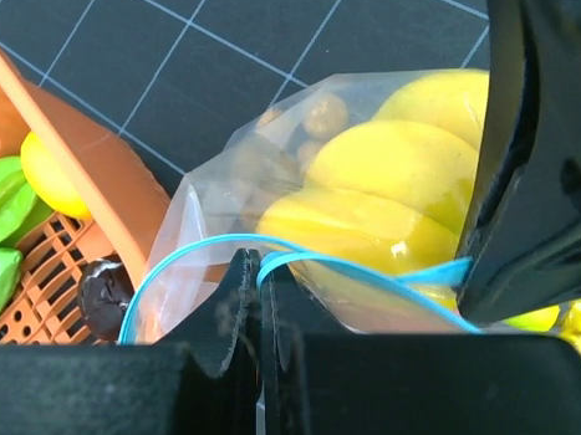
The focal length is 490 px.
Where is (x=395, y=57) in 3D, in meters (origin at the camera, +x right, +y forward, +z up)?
(0.076, 0.356, 0.117)

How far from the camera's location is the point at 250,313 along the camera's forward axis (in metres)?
0.095

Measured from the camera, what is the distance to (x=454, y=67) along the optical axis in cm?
34.4

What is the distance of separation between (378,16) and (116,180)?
0.230 meters

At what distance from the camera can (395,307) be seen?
0.141 meters

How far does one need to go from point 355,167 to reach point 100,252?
0.903 feet

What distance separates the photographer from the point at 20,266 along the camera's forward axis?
373 mm

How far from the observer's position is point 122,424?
31 mm

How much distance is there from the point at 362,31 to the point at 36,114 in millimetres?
242

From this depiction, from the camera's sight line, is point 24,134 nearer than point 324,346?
No

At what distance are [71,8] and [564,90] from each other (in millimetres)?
491

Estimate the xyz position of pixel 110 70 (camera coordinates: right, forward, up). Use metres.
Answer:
(-0.161, 0.425, 0.132)

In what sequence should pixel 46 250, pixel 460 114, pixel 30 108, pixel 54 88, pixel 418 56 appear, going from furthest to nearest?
pixel 54 88 > pixel 46 250 > pixel 418 56 > pixel 30 108 > pixel 460 114

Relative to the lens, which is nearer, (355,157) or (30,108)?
(355,157)

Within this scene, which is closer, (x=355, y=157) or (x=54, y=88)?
(x=355, y=157)

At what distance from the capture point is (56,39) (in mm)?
447

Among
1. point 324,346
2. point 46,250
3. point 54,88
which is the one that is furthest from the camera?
point 54,88

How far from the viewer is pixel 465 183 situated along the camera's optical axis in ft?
0.521

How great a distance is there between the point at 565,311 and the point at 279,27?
30.8cm

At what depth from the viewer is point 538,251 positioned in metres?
0.100

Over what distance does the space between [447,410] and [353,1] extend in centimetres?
38.4

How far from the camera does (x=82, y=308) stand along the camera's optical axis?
0.317 metres

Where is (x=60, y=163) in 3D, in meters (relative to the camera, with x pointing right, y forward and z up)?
(-0.105, 0.218, 0.025)
